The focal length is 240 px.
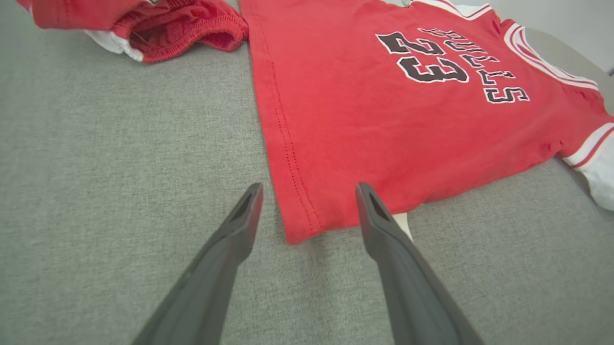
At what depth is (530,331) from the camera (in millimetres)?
134

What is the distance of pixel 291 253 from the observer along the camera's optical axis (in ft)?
0.41

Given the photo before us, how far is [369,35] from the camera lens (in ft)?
0.81

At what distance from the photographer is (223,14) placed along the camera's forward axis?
0.591 feet

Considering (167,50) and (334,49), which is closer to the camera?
(167,50)

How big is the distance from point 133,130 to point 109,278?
0.09 metres

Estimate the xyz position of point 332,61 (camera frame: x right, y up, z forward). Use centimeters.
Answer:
(2.4, 9.4, 20.9)

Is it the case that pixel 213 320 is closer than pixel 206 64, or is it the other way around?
pixel 213 320

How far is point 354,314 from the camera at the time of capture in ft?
0.39

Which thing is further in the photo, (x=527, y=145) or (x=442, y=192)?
(x=527, y=145)

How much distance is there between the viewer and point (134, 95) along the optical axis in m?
0.16

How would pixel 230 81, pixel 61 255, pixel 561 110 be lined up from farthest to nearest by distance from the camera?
pixel 561 110, pixel 230 81, pixel 61 255

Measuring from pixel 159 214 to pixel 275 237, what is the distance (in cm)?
6.4

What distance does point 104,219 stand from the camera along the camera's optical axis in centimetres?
11.9

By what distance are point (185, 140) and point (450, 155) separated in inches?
7.30

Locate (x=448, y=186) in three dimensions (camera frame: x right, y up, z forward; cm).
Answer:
(9.6, -1.4, 15.5)

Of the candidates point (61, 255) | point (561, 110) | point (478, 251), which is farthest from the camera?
point (561, 110)

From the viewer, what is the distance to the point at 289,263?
0.12 metres

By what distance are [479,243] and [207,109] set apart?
0.666 ft

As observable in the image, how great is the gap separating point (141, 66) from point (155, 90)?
3.2 cm

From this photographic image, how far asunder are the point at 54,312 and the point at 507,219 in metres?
0.27

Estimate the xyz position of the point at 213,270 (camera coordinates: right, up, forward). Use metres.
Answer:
(-0.026, -0.030, 0.066)

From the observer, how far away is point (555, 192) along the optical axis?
0.598ft
